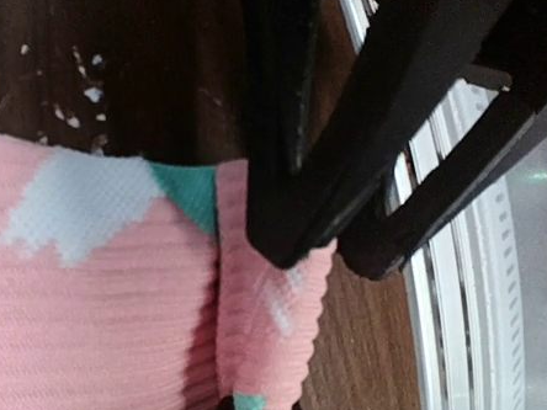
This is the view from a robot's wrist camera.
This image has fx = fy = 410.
the spot at (134, 113) camera distance (millimetres):
92
the spot at (197, 273) camera depth (millimetres):
90
proximity winner the spot at (266, 142) vs the spot at (478, 403):
spot at (266, 142)
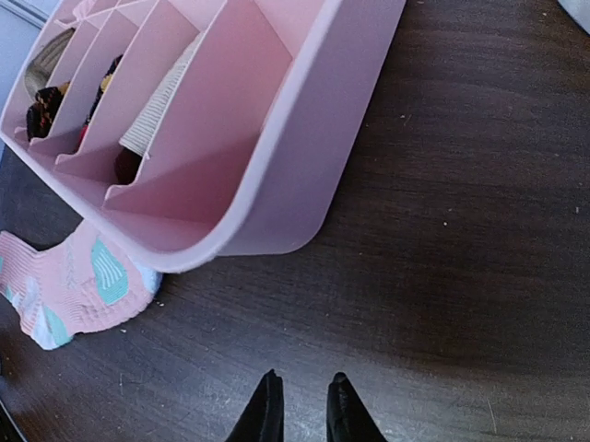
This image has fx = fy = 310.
the spot at (404, 64) camera distance (millimetres):
149
the spot at (418, 28) camera depth (millimetres):
150
proximity winner the spot at (372, 215) vs the spot at (121, 215):
spot at (121, 215)
